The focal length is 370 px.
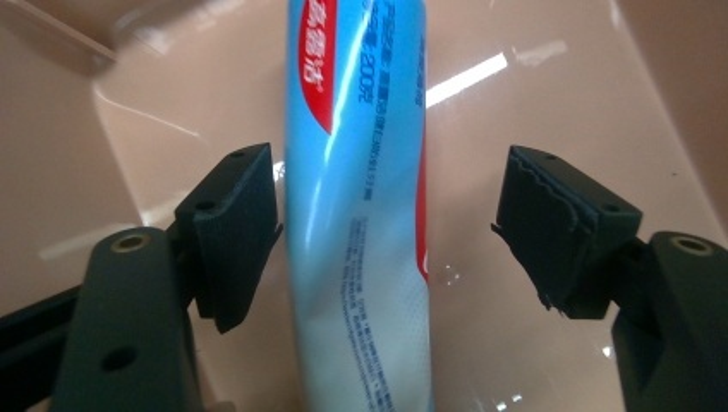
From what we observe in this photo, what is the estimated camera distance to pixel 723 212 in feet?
0.389

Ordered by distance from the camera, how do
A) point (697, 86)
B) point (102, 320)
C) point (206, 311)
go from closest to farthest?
point (102, 320) → point (206, 311) → point (697, 86)

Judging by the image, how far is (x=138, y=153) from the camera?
5.25 inches

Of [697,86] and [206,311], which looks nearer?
[206,311]

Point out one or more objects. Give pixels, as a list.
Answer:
- blue-and-red plastic tube (361, 206)

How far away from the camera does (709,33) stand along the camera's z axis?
0.111 metres

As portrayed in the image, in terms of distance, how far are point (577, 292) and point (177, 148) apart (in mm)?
132

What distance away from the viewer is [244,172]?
3.63 inches

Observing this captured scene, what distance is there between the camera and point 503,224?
0.350 ft

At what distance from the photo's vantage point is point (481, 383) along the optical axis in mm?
131

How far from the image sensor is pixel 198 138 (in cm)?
13.3

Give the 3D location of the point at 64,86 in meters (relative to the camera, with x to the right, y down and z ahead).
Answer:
(-0.099, -0.040, 0.122)

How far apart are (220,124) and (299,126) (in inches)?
2.35

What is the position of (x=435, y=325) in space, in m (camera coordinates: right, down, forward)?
(0.025, 0.042, 0.131)

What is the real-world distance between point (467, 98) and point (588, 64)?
0.041 meters

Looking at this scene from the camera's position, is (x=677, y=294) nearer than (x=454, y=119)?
Yes

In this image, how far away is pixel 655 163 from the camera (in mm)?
123
